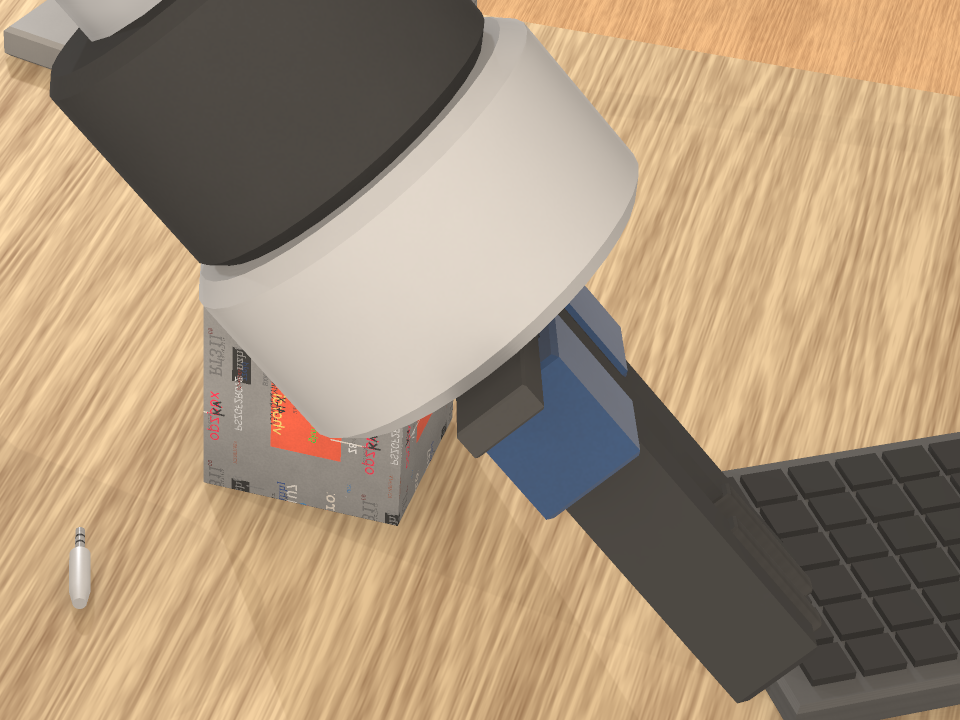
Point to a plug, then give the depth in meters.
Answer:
(79, 571), 1.098 meters

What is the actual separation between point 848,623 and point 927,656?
0.030 meters

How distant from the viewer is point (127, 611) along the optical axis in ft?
3.589

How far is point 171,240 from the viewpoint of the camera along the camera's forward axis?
1.283m

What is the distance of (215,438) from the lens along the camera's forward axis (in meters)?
1.140

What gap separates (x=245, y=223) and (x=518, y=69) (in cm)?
5.7

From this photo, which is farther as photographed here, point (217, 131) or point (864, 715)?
point (864, 715)

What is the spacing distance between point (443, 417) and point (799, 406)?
0.465 feet

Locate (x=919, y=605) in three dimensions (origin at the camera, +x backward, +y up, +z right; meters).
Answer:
(-1.093, -0.085, 0.153)

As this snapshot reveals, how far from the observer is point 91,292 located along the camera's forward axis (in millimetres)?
1250

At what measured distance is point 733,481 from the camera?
1.144 meters

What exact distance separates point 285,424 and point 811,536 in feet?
0.632

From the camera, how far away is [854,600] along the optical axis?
3.586 feet

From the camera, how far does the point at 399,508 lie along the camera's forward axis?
3.726 ft

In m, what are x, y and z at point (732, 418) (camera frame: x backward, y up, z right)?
(-1.204, -0.022, 0.097)

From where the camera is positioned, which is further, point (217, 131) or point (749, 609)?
point (749, 609)

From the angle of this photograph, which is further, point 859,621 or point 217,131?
point 859,621

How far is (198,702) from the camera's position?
41.64 inches
